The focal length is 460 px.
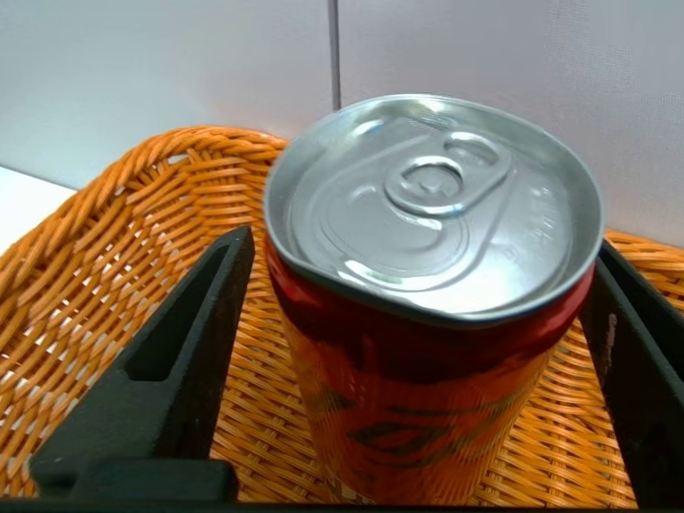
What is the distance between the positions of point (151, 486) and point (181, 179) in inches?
6.73

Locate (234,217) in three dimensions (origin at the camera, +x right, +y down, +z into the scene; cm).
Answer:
(-5.2, -1.9, 22.6)

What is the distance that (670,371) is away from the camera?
0.232 feet

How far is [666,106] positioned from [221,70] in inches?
6.65

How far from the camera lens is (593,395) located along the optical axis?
194mm

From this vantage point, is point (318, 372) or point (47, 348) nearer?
point (318, 372)

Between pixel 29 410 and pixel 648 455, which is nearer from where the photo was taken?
pixel 648 455

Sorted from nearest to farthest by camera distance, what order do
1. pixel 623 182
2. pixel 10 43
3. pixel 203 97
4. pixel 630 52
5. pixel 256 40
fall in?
pixel 630 52 < pixel 623 182 < pixel 256 40 < pixel 203 97 < pixel 10 43

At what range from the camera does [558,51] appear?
0.462 feet

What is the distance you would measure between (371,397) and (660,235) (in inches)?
5.87

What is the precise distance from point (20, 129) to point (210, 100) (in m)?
0.166

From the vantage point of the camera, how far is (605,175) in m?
0.163

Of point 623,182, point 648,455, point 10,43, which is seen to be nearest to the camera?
point 648,455

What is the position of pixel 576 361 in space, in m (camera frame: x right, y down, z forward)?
(0.099, 0.044, 0.189)

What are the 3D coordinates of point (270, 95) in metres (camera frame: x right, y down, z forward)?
(-0.031, -0.069, 0.200)

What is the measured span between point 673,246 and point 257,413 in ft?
0.603

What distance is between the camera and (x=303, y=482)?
18.6 cm

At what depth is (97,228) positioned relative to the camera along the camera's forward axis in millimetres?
182

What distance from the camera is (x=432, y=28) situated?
0.152m

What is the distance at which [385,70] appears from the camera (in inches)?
6.68

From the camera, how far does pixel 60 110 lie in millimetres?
270

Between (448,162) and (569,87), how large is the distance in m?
0.094

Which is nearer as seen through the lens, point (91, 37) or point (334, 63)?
point (334, 63)
